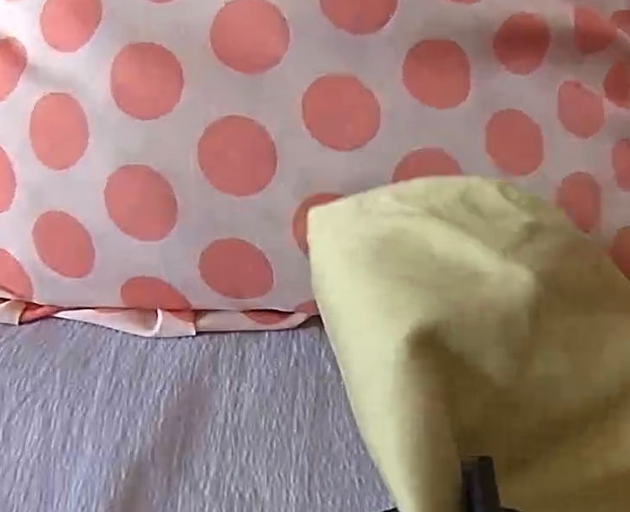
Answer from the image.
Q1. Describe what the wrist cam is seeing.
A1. A yellow-green cloth is in front of a white fabric item with coral polka dots, which lies on a greyish-lilac textured fabric, with a bit of black hardware at the bottom edge.

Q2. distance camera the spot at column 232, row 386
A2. 7.9 inches

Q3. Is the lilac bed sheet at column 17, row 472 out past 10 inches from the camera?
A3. no

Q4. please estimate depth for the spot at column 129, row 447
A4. 6.8 inches

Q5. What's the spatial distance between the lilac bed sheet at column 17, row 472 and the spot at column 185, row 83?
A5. 5.8 inches

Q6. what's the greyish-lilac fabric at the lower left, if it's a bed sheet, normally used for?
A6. A bed sheet is used to cover a mattress for sleeping on.

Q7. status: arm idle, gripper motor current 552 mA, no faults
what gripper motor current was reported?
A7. 552 mA

